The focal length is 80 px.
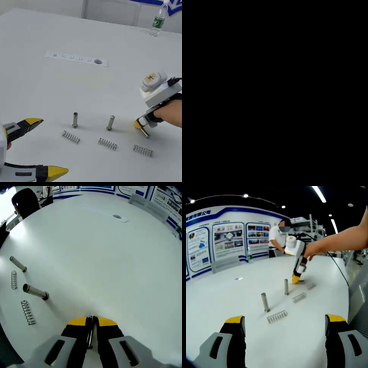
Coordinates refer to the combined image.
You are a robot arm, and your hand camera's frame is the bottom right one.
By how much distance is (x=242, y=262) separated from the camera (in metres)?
2.179

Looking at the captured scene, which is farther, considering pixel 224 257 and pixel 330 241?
pixel 224 257

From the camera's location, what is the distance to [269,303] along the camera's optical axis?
24.8cm

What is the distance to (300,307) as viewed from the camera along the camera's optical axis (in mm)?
217

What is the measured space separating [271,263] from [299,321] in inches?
29.67

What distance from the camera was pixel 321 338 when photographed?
110 millimetres

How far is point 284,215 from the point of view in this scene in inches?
109.16

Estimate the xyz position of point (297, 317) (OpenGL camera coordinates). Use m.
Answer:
(0.051, -0.103, -0.182)

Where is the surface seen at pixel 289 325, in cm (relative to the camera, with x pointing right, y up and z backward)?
(2.8, -11.3, -16.1)

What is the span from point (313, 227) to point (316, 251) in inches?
113.28

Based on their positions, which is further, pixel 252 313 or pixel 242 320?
pixel 252 313

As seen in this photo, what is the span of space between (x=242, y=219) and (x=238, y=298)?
2.432m

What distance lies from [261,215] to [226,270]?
234.9cm

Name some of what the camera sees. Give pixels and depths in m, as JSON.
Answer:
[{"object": "person", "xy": [277, 239], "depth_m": 1.370}]

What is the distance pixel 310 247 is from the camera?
269 millimetres

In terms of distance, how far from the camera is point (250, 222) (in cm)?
193.9

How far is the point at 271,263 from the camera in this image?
2.906ft
